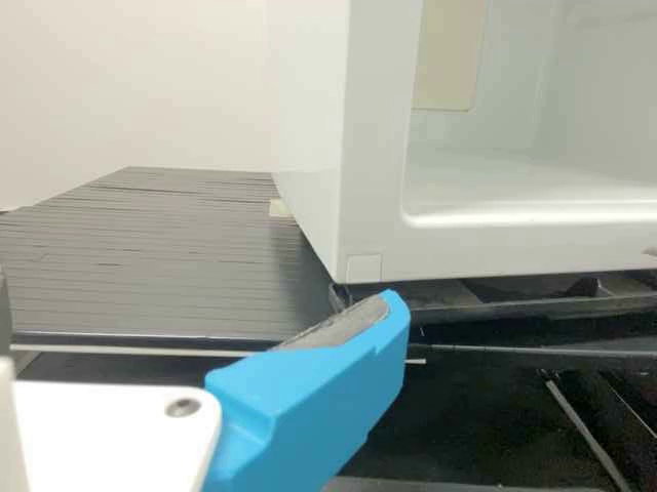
**Of point 545,37 and point 262,122, which lies nearer to the camera?**
point 545,37

**How distant is point 254,27 from point 160,43? No need to be exact.**
approx. 0.17m

**distance camera point 160,43
No need to be exact.**
approx. 0.82m

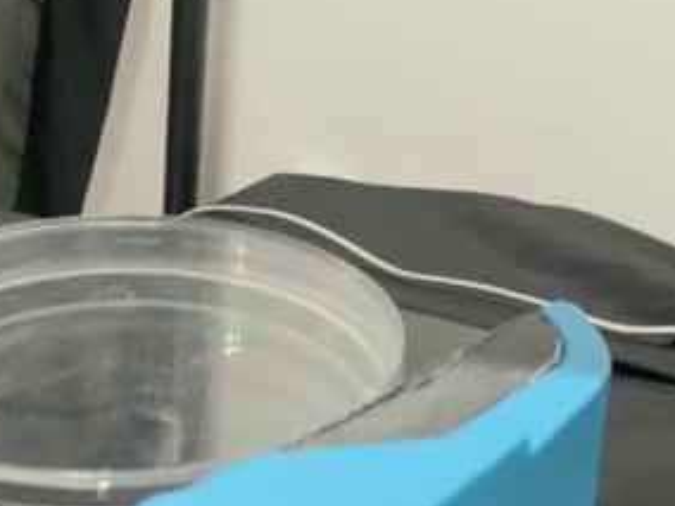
**How distant is point 612,172 from point 400,110? No need to be exact.**
approx. 0.17m

**distance camera point 400,110
No need to be exact.**
approx. 0.82m

